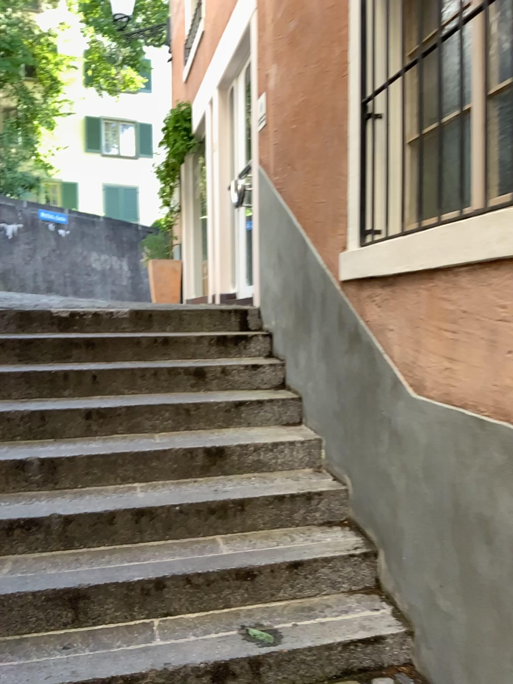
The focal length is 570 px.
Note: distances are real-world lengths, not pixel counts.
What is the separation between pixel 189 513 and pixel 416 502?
1001 mm

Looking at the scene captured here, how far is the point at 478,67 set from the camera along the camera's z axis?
1.83 m

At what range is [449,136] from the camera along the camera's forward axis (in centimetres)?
211

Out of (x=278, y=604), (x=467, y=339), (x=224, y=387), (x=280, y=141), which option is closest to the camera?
(x=467, y=339)

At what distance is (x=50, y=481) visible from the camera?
101 inches

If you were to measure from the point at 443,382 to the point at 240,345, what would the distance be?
2.03 meters

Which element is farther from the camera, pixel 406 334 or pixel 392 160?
pixel 392 160

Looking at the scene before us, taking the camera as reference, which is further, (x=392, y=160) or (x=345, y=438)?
(x=345, y=438)

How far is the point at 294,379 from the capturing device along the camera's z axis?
3336 millimetres

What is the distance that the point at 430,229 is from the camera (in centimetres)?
190

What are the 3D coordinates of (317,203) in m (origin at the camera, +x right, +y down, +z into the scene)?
(0.31, -0.69, 2.91)

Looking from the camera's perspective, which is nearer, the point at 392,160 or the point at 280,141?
the point at 392,160

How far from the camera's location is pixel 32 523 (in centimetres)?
233

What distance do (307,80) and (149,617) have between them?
105 inches

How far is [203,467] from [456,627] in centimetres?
132

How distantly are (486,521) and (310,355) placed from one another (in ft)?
5.08

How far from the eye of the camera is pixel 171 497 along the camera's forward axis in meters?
2.48

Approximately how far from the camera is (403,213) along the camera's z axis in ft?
7.29

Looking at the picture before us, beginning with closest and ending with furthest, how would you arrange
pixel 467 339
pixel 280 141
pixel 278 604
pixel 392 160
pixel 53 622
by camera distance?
pixel 467 339, pixel 53 622, pixel 278 604, pixel 392 160, pixel 280 141

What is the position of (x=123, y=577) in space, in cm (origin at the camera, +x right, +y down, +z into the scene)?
(-49, 87, 210)

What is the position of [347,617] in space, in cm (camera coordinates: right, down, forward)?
(33, 103, 213)

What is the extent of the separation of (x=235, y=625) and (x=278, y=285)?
2.10 meters

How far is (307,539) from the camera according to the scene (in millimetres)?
2381
